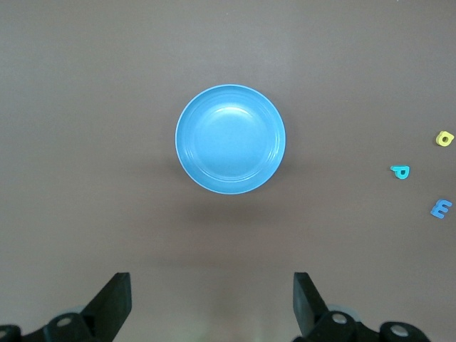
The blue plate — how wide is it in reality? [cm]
about 19.7 cm

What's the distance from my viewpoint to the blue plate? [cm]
about 51.0 cm

